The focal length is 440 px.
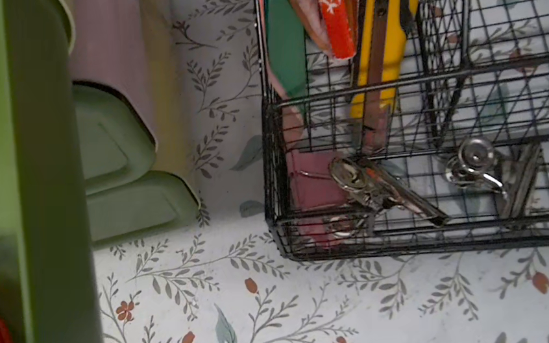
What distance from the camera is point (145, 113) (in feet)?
0.644

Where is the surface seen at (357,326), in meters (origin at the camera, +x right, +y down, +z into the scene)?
(0.047, 0.085, 0.253)

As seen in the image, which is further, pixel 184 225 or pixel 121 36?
pixel 184 225

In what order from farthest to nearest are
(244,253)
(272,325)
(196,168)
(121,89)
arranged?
(196,168) > (244,253) > (272,325) > (121,89)

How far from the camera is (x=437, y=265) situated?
263mm

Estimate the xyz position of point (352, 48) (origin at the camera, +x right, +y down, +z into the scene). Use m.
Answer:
(0.047, -0.071, 0.302)

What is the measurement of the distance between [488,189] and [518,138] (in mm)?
34

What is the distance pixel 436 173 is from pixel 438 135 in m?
0.025

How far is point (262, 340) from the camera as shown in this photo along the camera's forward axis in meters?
0.255

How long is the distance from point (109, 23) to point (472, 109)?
0.225m

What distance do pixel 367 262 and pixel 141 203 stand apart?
5.47 inches

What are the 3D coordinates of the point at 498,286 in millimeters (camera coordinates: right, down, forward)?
(121, 61, 255)

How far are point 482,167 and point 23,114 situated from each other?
0.239 m

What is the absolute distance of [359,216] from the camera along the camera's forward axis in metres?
0.250

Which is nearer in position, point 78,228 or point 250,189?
point 78,228

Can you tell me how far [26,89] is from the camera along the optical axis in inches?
4.06

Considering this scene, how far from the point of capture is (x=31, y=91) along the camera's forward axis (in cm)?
10.5

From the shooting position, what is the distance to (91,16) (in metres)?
0.165

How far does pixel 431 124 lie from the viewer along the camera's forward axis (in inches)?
11.67

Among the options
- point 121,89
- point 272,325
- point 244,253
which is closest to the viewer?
point 121,89

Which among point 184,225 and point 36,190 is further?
point 184,225

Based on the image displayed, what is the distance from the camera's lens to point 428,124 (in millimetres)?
298

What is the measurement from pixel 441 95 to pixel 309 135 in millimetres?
86
